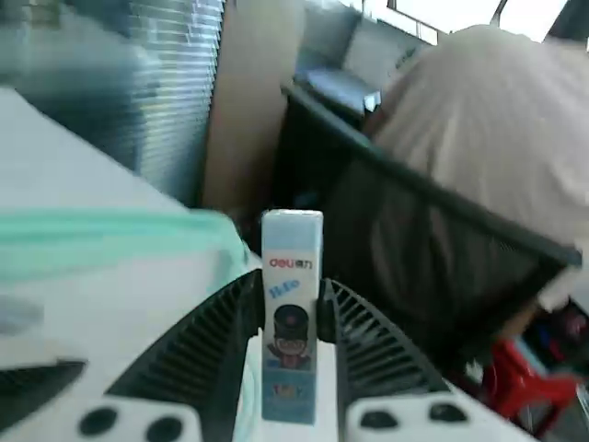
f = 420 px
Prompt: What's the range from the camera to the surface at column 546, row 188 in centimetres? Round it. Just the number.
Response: 64

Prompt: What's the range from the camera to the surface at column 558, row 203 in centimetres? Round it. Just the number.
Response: 64

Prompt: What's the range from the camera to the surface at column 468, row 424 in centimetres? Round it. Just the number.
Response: 7

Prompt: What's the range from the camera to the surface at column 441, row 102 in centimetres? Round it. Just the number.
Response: 73

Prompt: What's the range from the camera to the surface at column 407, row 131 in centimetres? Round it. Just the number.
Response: 77

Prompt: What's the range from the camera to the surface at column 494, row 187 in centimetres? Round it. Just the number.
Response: 69

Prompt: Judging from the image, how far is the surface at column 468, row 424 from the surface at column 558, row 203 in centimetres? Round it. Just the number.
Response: 68

